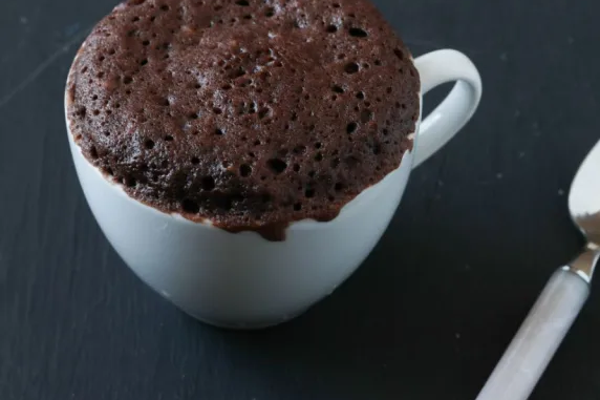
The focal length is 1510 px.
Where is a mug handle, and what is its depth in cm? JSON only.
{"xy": [451, 103], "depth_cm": 40.1}
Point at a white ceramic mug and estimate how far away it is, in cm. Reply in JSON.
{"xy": [256, 260], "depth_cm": 35.1}
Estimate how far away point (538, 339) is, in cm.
38.1
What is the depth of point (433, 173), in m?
0.437
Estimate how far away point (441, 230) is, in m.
0.424
